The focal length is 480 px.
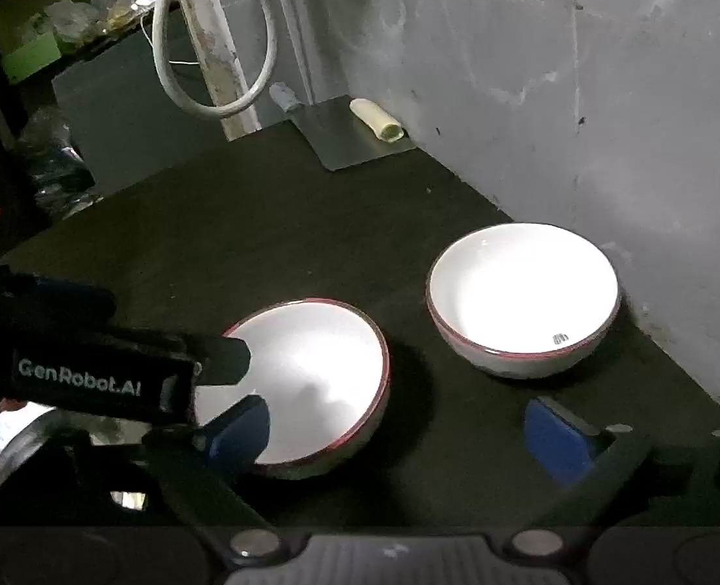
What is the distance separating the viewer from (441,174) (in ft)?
1.18

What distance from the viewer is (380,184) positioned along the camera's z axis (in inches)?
14.45

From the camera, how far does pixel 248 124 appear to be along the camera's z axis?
0.76m

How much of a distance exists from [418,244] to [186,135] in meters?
0.98

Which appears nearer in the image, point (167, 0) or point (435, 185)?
point (435, 185)

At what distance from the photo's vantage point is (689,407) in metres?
0.17

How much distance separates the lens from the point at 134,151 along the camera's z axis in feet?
3.48

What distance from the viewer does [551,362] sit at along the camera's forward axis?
178mm

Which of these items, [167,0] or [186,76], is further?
[186,76]

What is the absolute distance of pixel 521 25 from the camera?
8.05 inches

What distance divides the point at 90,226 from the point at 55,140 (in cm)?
139.1

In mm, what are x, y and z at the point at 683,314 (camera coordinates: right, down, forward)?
(145, 11, 181)

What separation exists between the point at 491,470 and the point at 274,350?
11.1 cm

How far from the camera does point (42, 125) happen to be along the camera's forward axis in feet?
4.72

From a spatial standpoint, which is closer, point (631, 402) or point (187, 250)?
point (631, 402)

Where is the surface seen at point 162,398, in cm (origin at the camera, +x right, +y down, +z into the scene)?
(-5.4, 2.9, 12.1)

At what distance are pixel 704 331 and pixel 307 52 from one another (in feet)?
2.06

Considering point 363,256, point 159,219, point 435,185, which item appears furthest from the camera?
point 159,219

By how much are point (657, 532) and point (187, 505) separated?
6.9 centimetres

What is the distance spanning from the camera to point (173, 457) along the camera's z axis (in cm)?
8.2

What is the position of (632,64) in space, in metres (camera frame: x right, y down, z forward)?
(0.105, -0.090, 0.151)

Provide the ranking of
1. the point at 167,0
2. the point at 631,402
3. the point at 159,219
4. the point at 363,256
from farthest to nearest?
the point at 167,0, the point at 159,219, the point at 363,256, the point at 631,402

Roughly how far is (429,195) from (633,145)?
0.588 feet
